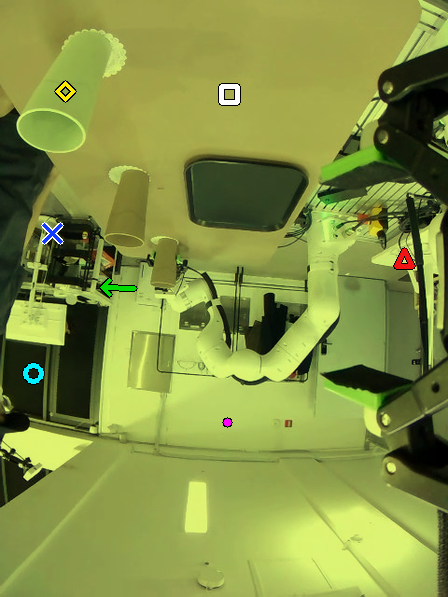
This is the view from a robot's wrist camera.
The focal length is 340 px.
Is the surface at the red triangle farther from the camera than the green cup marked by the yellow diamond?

Yes

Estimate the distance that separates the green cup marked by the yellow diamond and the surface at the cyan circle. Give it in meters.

~5.29 metres

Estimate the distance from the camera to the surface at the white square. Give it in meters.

~0.45 metres

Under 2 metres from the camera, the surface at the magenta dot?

No

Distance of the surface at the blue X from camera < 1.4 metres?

No

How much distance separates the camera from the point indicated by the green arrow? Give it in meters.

~4.09 metres

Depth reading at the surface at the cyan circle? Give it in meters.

~4.47 metres

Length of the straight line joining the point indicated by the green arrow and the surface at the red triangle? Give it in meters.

~3.69 metres

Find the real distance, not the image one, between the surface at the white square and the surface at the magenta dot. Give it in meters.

~4.63 metres

